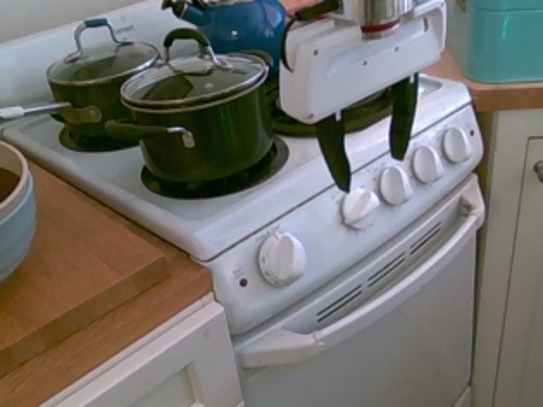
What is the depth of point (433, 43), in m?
0.69
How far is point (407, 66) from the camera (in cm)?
67.4
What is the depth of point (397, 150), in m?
0.74
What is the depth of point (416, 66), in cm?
68.3
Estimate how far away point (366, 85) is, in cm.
64.3
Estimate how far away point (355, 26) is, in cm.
60.5
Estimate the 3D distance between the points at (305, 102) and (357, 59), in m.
0.07
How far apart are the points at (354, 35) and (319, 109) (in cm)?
7.2
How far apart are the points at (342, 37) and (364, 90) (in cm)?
6.4
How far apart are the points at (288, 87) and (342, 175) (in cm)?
11.9
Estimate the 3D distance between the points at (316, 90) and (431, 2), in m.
0.15
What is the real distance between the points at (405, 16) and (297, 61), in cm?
12.7
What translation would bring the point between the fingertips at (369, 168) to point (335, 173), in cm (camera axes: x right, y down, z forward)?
-3.7, 0.8, -3.5
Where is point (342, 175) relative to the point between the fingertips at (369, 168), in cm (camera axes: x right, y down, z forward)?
-3.0, 1.1, -4.3
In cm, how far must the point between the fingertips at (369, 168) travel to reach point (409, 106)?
7.7
